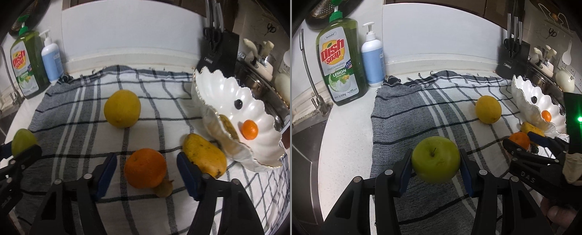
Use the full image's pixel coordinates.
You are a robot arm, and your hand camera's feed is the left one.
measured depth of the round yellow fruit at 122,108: 14.2 centimeters
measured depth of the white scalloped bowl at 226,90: 25.2 centimeters
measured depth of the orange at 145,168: 10.1 centimeters
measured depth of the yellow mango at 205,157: 11.9 centimeters
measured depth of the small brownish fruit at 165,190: 10.7 centimeters
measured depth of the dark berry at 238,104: 23.6 centimeters
